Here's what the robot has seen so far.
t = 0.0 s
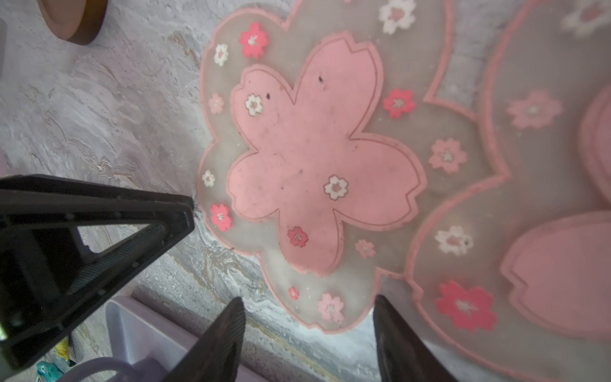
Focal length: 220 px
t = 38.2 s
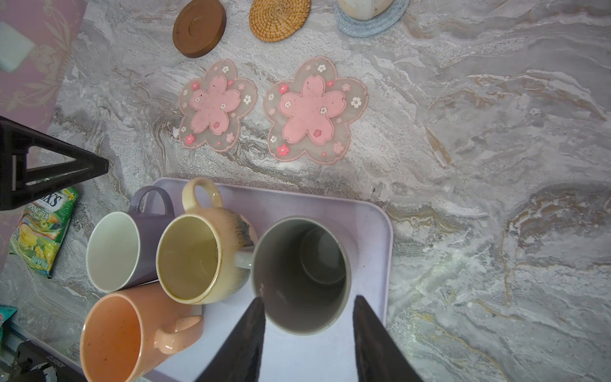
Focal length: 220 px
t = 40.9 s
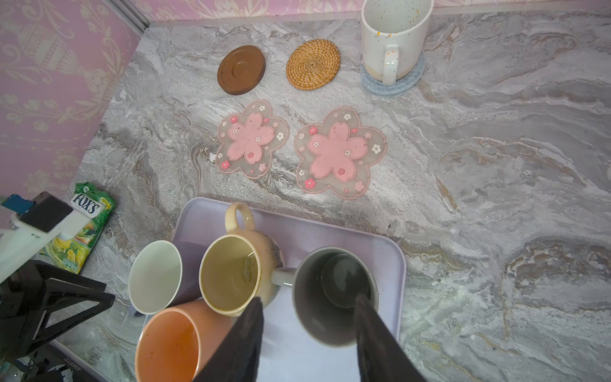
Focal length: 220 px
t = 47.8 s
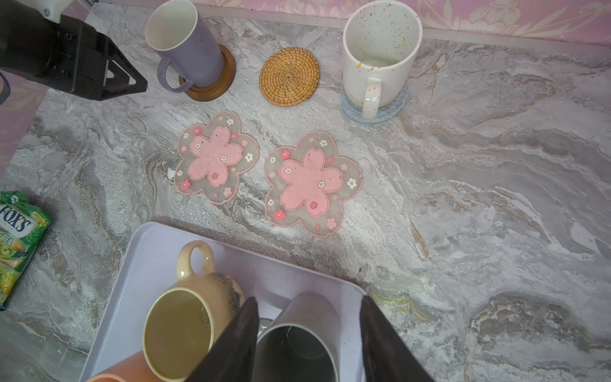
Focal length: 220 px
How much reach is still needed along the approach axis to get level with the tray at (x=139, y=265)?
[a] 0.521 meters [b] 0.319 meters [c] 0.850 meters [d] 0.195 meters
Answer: [d] 0.195 meters
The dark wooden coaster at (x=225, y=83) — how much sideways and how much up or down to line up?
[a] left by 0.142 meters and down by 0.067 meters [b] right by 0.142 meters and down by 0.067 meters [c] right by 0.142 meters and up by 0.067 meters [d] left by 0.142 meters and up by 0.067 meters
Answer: [d] left by 0.142 meters and up by 0.067 meters
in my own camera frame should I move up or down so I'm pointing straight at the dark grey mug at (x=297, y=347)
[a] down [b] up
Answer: [a] down
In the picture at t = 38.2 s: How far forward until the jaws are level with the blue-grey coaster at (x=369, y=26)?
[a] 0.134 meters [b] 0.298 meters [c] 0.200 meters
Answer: [b] 0.298 meters
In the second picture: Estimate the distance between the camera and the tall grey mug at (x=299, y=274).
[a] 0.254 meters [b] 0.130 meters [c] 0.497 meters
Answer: [a] 0.254 meters
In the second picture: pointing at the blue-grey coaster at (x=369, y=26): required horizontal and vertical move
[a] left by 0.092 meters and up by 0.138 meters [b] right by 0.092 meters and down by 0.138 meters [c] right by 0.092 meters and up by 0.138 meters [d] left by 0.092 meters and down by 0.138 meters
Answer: [c] right by 0.092 meters and up by 0.138 meters
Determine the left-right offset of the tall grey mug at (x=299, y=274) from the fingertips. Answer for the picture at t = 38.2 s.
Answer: left by 0.007 meters
